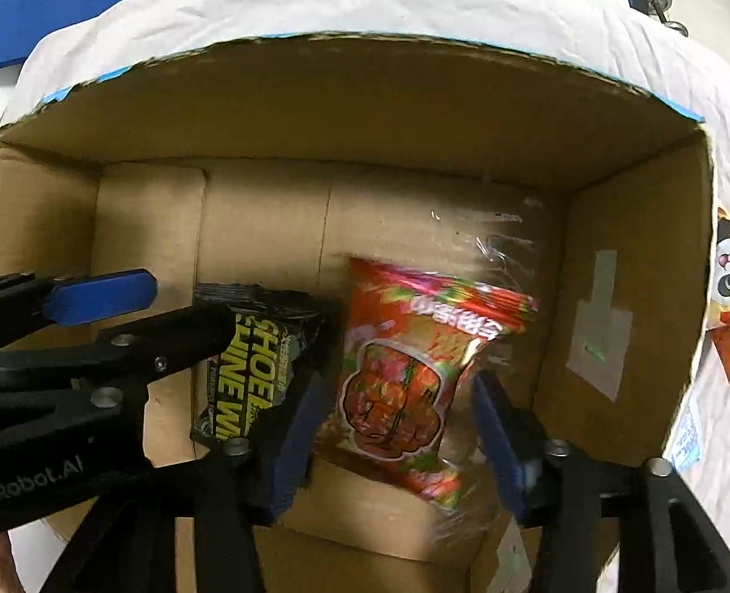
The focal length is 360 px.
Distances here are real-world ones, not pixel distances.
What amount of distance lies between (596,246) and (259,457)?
12.9 centimetres

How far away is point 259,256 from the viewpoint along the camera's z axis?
0.183 meters

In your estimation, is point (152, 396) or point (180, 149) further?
point (152, 396)

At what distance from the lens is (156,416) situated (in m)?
0.216

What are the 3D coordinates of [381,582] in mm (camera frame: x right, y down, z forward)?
(5, 172, 164)

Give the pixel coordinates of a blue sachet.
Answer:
[687, 437]

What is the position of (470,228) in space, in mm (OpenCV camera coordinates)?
(48, -31, 158)

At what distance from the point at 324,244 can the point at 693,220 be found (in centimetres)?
15.3

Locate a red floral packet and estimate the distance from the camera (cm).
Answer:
(416, 373), 13.5 cm

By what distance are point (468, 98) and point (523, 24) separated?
0.387 ft

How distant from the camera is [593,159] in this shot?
0.309 ft

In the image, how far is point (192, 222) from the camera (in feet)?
0.622

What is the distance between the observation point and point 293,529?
200mm

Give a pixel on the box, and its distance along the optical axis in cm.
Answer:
(631, 251), 8.7 cm

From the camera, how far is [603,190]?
10.8 centimetres

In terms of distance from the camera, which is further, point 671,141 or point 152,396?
point 152,396

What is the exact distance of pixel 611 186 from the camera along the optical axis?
3.99 inches

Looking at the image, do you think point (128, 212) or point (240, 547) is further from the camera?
point (128, 212)

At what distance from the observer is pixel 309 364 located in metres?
0.166

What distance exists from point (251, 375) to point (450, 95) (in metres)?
0.150
